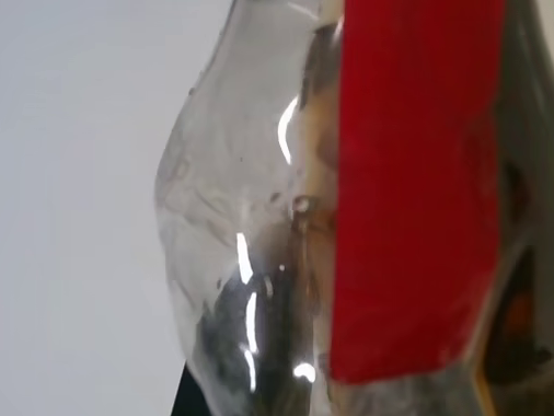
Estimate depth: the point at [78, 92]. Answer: 32.9 cm
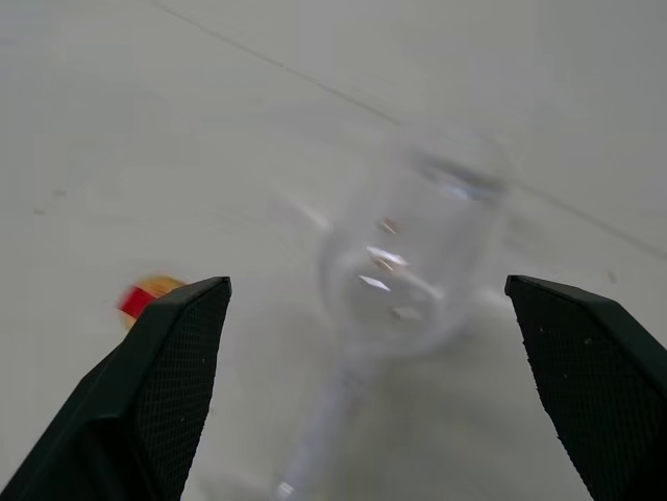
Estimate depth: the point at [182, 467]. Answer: 7.0 cm
